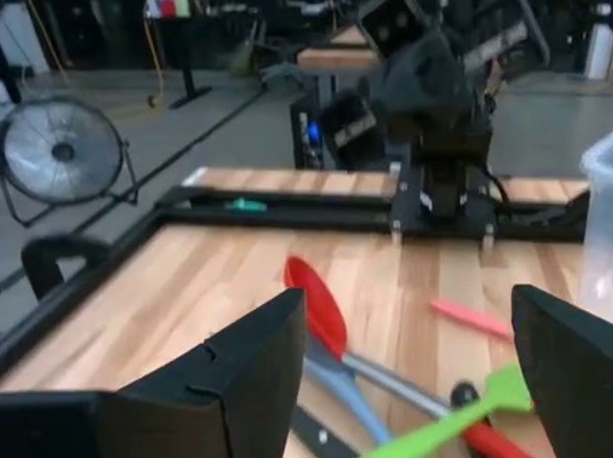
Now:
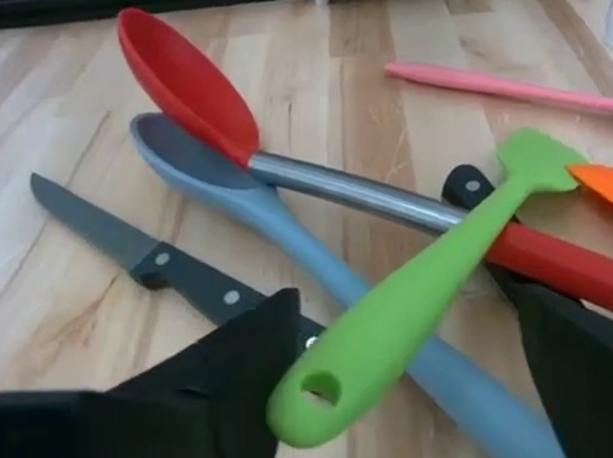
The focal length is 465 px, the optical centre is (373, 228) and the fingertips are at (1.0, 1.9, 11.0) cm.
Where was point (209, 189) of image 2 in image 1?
[318, 369]
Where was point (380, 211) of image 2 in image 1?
[410, 402]
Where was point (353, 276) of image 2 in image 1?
[391, 438]
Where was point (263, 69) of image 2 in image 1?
[353, 287]
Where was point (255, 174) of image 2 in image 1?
[343, 365]
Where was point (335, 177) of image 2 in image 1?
[388, 376]
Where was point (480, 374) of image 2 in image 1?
out of view
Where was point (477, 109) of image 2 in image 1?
[484, 342]
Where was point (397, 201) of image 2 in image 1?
[421, 397]
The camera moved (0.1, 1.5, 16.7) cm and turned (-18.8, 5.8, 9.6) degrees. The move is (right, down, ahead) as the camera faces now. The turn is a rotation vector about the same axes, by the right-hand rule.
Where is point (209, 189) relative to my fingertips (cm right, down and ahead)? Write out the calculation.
Match in image 1: (318, 369)
Lens distortion: small
Without the rotation = (318, 369) rotated by (18.8, -5.8, -9.6) degrees = (284, 225)
Parallax in x = 284 - 209 = 75 px
Pixels from centre = 284 - 373 = -89 px
Depth = (focal length * move right - pixels from centre * move ahead) / parallax = (465 * 0.1 - (-89) * 16.7) / 75 = (46.5 - (-1486.3)) / 75 = 1532.8 / 75 = 20.4 cm
Right of the camera = (x - centre x) * depth / focal length = (209 - 373) * 20.4 / 465 = -7.2 cm
Down from the camera = (y - centre y) * depth / focal length = (189 - 228) * 20.4 / 465 = -1.7 cm
From the fingertips = (right, down, depth) - fingertips = (-7.2, -1.7, 20.4) - (1.0, 1.9, 11.0) = (-8.2, -3.6, 9.4) cm
Between the fingers? no
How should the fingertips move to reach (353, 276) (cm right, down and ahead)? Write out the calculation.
Match in image 1: (391, 438)
Lens distortion: small
Without the rotation = (391, 438) rotated by (18.8, -5.8, -9.6) degrees = (364, 272)
Parallax in x = 364 - 353 = 11 px
Pixels from centre = 364 - 373 = -9 px
Depth = (focal length * move right - pixels from centre * move ahead) / parallax = (465 * 0.1 - (-9) * 16.7) / 11 = (46.5 - (-150.3)) / 11 = 196.8 / 11 = 17.9 cm
Right of the camera = (x - centre x) * depth / focal length = (353 - 373) * 17.9 / 465 = -0.8 cm
Down from the camera = (y - centre y) * depth / focal length = (276 - 228) * 17.9 / 465 = 1.8 cm
From the fingertips = (right, down, depth) - fingertips = (-0.8, 1.8, 17.9) - (1.0, 1.9, 11.0) = (-1.8, -0.1, 6.9) cm
Between the fingers? no
